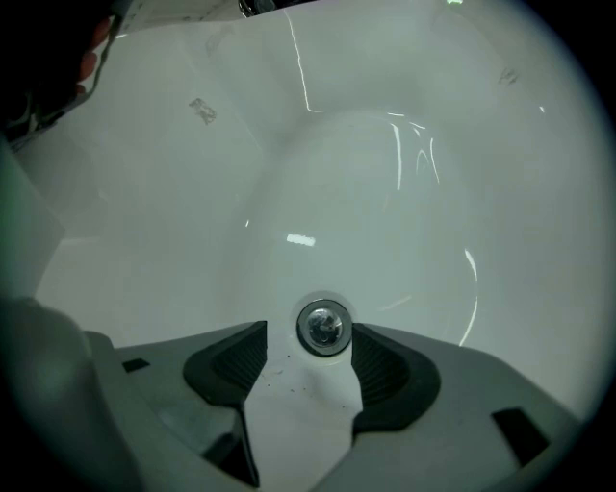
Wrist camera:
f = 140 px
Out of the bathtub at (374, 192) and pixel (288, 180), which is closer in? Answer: The bathtub at (374, 192).
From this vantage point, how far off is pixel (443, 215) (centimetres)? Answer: ~22 cm.
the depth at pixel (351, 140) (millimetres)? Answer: ~336 mm.
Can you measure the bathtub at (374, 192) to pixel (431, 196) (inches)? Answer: ~5 in.
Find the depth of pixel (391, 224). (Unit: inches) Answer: ~10 in.
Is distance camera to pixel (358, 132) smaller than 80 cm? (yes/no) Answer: Yes.
